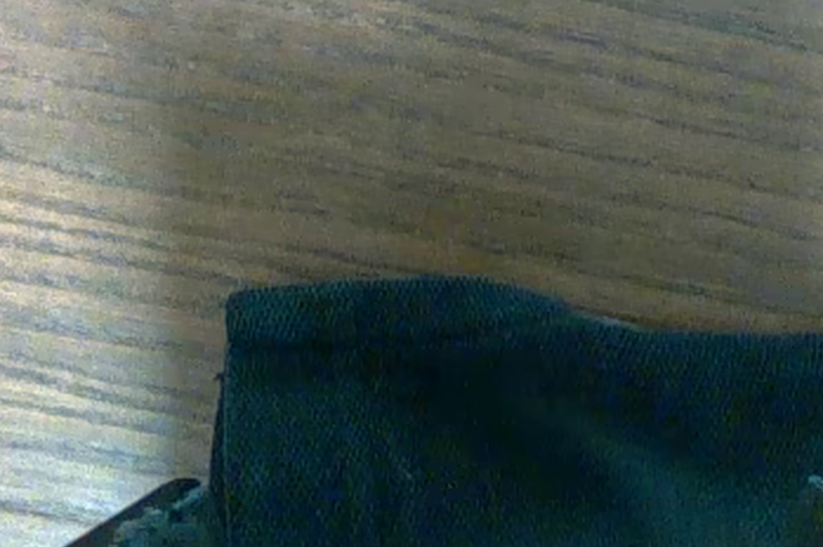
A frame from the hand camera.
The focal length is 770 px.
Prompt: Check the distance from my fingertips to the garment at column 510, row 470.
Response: 2.4 centimetres

